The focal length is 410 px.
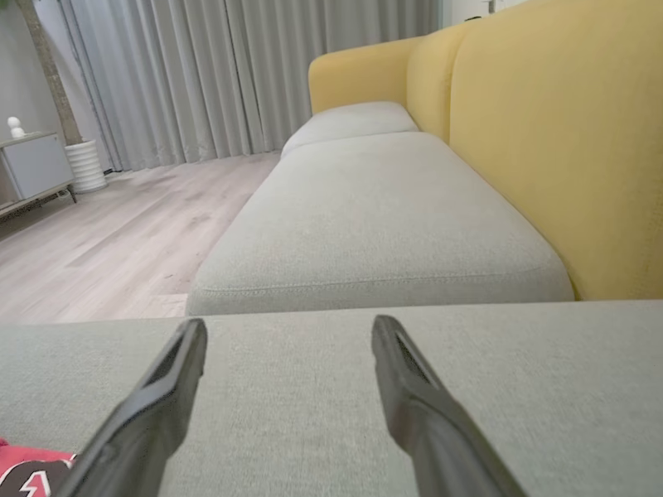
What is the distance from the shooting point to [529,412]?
0.269 metres

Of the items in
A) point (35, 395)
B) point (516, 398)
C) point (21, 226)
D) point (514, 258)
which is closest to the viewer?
point (516, 398)

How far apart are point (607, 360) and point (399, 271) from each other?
11.08 inches

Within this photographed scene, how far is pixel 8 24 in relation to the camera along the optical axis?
2.707 metres

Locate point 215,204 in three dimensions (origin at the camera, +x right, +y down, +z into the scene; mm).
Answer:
(-647, -248, 2274)

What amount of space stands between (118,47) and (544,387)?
404.5 centimetres

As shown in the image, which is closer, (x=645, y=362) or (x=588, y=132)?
(x=645, y=362)

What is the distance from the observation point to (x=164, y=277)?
1443 mm

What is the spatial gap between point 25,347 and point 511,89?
93.4 cm

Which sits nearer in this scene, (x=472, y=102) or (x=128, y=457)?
(x=128, y=457)

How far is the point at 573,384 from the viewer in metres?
0.292

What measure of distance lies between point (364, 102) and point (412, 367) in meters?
2.857

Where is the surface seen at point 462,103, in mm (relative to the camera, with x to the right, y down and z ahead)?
(384, -429, 1324)

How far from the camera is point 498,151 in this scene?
95.7 cm

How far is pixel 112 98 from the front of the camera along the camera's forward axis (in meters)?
3.520

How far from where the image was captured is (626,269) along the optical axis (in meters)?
0.522

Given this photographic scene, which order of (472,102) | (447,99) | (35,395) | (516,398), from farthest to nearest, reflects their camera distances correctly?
(447,99) > (472,102) > (35,395) > (516,398)

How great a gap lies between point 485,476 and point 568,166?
0.662 metres

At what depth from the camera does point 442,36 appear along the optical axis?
1.706 meters

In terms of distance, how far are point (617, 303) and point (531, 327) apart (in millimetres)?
117

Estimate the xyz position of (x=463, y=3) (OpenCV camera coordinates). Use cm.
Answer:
(72.3, -135.2, 250.6)

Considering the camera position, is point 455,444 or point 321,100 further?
point 321,100

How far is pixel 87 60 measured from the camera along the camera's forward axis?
3416 mm
